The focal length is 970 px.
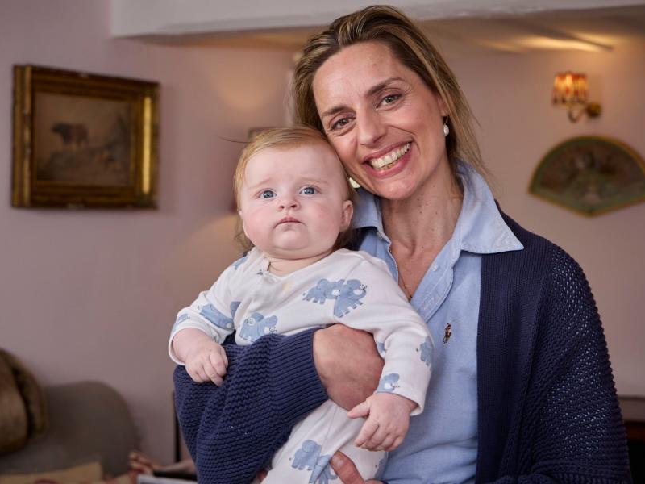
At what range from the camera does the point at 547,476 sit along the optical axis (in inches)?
58.2

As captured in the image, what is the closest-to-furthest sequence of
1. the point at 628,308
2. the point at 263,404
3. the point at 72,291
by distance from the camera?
the point at 263,404 < the point at 72,291 < the point at 628,308

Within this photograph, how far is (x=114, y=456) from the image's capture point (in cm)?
453

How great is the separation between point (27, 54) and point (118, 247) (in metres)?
1.08

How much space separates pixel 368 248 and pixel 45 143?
123 inches

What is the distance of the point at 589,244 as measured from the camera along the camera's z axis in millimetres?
6241

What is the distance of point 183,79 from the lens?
5.31 m

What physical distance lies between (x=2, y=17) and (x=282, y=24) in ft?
4.14

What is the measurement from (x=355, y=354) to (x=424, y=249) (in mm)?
344

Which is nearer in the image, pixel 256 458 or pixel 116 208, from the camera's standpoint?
pixel 256 458

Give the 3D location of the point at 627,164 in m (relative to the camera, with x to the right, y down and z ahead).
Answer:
(1.90, -0.48, 6.04)

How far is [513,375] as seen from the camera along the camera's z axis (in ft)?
5.05

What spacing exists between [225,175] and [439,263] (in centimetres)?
404

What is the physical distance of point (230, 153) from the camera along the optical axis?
559 cm

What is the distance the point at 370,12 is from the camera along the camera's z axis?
1699mm

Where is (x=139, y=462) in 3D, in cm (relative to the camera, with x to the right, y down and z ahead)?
(-85, 102, 445)

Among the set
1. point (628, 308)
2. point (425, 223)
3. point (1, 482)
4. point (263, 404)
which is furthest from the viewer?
point (628, 308)

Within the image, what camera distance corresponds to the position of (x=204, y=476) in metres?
1.54

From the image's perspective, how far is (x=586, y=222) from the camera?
6253mm

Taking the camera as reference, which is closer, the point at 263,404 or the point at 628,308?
the point at 263,404

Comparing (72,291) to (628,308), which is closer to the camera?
(72,291)

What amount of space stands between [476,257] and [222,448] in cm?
53

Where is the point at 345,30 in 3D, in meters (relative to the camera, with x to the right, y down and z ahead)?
(0.04, -0.37, 1.69)
